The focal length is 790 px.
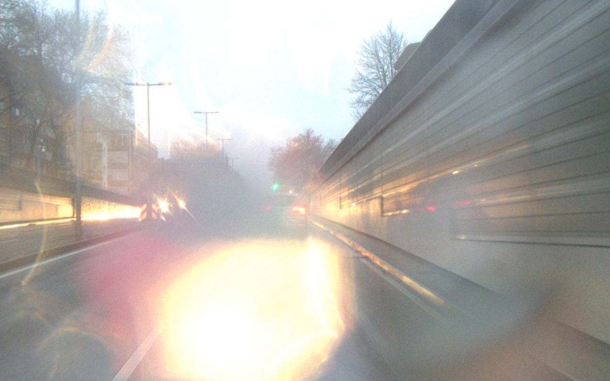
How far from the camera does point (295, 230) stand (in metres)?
24.5

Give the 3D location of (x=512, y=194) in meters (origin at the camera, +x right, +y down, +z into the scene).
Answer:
(2.59, 0.05, 10.00)

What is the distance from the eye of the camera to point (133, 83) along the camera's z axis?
36697mm

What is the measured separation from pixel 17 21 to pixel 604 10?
157 feet

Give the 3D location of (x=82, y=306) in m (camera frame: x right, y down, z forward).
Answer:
(-2.78, 1.39, 9.89)

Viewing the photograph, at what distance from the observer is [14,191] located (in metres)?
42.7

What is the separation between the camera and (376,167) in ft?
74.3

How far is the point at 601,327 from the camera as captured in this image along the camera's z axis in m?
7.28

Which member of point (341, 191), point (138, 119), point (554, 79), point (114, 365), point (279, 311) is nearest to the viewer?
point (114, 365)

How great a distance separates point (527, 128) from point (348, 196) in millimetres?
21071

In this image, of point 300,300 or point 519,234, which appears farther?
point 300,300

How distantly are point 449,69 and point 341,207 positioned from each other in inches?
794

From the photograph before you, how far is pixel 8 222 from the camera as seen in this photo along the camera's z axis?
4166 centimetres

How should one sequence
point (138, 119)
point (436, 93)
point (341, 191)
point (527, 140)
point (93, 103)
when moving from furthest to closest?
point (93, 103)
point (138, 119)
point (341, 191)
point (436, 93)
point (527, 140)

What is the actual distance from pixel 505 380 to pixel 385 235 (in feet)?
45.6

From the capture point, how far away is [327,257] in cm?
2437

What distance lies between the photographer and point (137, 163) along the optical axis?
43070 mm

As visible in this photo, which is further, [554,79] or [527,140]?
[527,140]

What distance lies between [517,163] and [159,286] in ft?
93.6

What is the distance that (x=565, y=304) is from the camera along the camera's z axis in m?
8.07

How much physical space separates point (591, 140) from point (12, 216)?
39.2m

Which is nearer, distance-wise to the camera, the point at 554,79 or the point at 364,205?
the point at 554,79

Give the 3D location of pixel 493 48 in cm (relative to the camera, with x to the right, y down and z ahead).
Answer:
(251, -181, 1070)
